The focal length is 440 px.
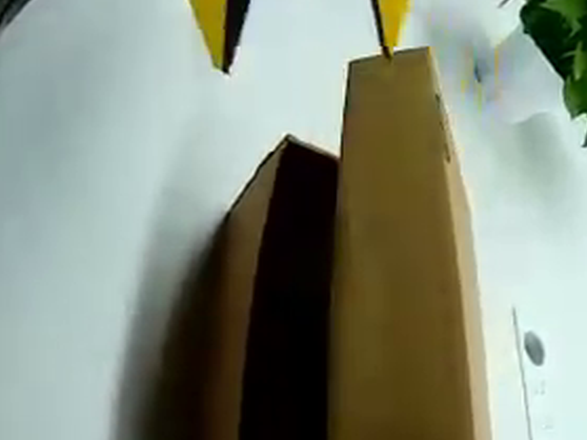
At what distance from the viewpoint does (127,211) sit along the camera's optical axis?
0.947 ft

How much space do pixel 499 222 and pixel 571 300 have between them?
166mm

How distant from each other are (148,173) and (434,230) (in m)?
0.233

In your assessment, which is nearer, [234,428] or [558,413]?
[234,428]

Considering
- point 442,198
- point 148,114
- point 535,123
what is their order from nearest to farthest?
point 442,198 → point 148,114 → point 535,123

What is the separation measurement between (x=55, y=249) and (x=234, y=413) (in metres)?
0.159

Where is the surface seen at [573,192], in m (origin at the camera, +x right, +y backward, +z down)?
(0.501, -0.694, -0.067)

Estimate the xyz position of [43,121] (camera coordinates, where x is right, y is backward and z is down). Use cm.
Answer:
(-18.8, -28.7, -7.9)

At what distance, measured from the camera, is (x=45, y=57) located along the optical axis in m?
0.312

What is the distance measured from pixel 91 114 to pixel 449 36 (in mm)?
637

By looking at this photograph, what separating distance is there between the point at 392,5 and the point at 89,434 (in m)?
0.257

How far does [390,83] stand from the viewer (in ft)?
0.668

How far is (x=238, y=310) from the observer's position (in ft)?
0.712

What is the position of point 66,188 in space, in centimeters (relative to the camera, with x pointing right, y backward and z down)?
(-15.6, -27.4, -2.7)

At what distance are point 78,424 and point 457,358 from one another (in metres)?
0.208

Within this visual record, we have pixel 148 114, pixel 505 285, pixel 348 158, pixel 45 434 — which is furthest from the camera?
pixel 505 285

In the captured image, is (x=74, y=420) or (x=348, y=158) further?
(x=74, y=420)

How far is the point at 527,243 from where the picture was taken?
1.692 feet

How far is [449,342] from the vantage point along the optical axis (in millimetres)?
113

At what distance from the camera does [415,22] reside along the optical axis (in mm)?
674

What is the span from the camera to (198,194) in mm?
322

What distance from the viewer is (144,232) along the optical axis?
0.287 metres

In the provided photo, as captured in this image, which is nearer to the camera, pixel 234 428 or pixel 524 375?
pixel 234 428
